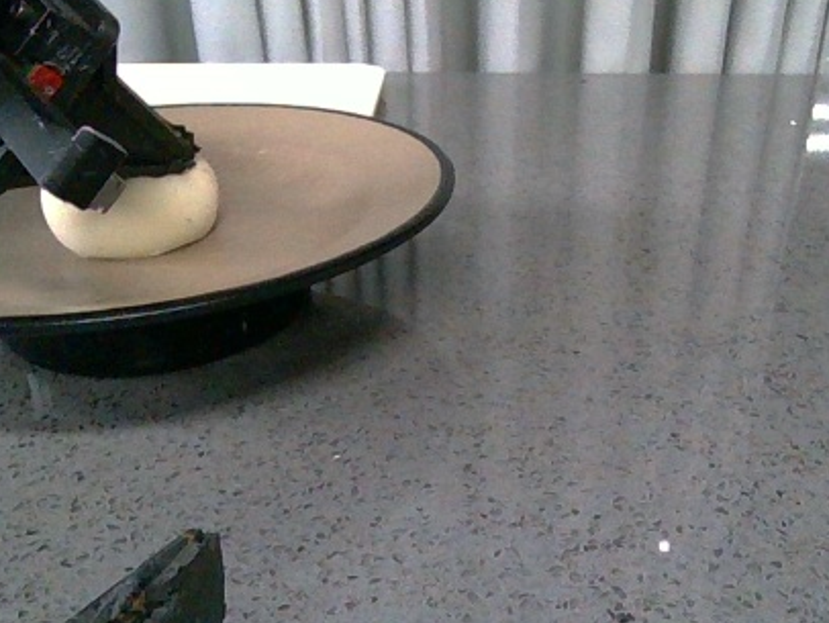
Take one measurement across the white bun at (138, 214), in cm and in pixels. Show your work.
True size ~ 5.6 cm
Opposite edges: (53, 232), (217, 198)
Apparent size = sqrt((217 - 53)**2 + (232 - 198)**2) = 167 px
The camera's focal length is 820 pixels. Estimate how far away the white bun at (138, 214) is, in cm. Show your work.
Depth = focal length * true size / apparent size = 820 * 5.6 / 167 = 27.5 cm
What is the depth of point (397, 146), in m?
0.33
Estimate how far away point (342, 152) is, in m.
0.34
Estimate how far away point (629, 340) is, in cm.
28.9
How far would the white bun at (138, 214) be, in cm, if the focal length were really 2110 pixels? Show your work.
Depth = focal length * true size / apparent size = 2110 * 5.6 / 167 = 70.8 cm
